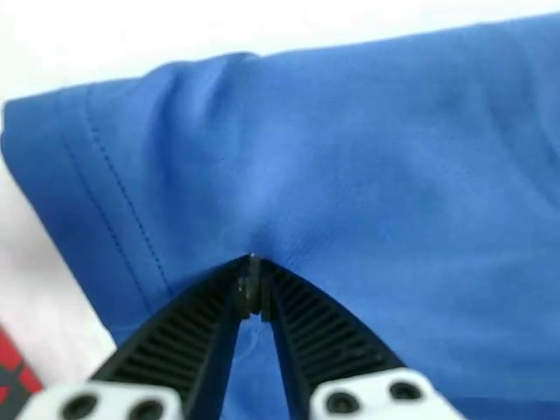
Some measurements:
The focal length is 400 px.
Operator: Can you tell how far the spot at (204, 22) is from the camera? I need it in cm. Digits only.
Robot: 10.1
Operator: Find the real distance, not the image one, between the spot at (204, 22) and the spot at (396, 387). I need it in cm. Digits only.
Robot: 9.3
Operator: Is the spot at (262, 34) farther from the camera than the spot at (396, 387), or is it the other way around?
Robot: spot at (262, 34)
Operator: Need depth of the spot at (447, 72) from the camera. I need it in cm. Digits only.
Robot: 10.0
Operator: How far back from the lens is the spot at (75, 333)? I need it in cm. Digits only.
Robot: 13.1
